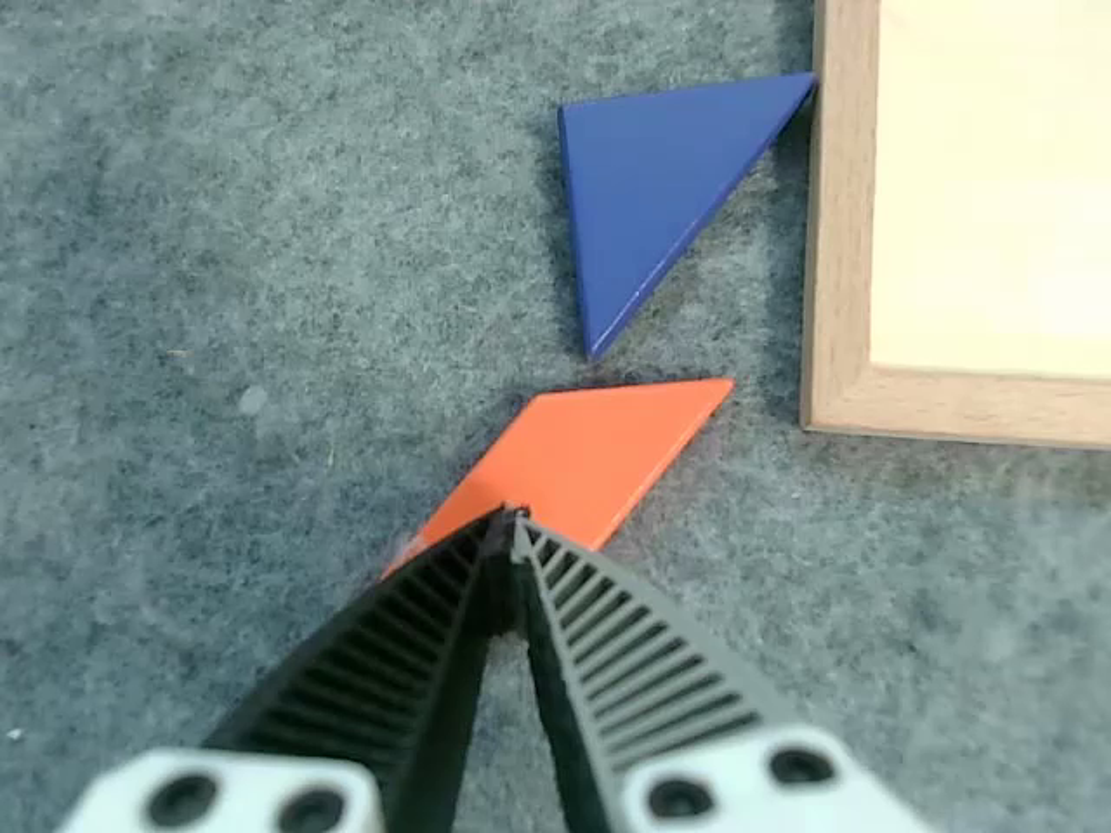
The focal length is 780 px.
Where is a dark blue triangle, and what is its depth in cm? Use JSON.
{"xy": [667, 172], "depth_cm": 13.9}
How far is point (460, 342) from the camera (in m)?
0.15
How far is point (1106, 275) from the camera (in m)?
0.13
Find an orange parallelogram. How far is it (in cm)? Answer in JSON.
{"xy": [580, 462], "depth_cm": 13.1}
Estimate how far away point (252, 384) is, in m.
0.15
